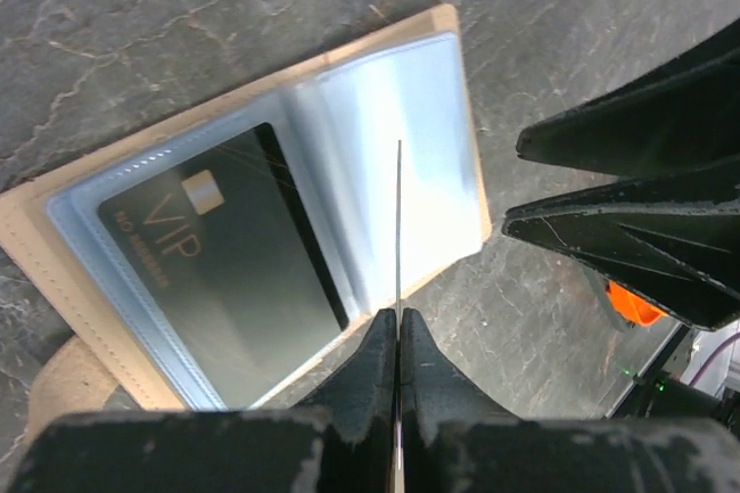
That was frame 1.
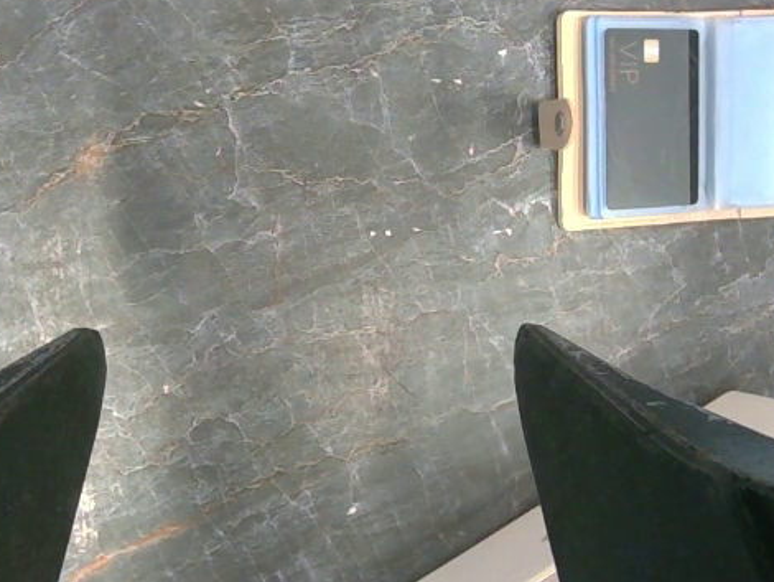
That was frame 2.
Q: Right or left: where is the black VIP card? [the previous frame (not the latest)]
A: left
